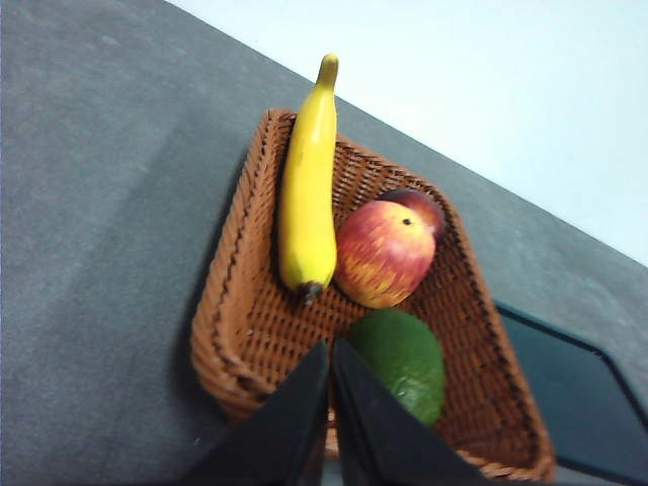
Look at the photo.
If you scatter-plot the objects' pixel coordinates on matplotlib's default y-up axes without inverting them, which of the avocado or the darker fruit at (x=420, y=203) is plotted higher? the avocado
A rangefinder aimed at the avocado accidentally measured the darker fruit at (x=420, y=203) instead. Is the resulting reading for the avocado too low or too high? too high
If you reflected this image in a mirror held along its bottom edge, would the reflection show the darker fruit at (x=420, y=203) to the right or left of the banana? right
Would the darker fruit at (x=420, y=203) need a longer hook than the avocado to pull it in to the camera? yes
Would the left-right distance between the darker fruit at (x=420, y=203) and the banana start shrinking if the darker fruit at (x=420, y=203) rolled toward the right of the picture? no
